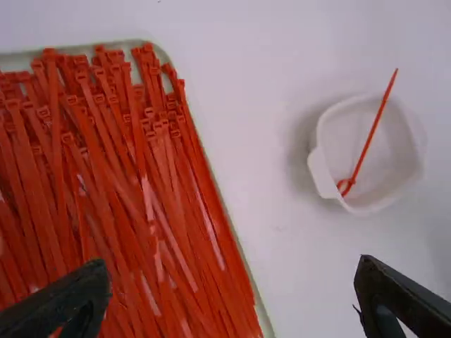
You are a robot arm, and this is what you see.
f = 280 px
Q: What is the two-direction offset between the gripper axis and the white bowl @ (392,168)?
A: 24.8 centimeters right, 10.9 centimeters down.
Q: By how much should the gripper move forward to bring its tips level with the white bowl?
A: 31.1 centimeters.
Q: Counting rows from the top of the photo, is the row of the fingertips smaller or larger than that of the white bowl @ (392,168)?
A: Larger.
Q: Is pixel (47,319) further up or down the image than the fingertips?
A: Down.
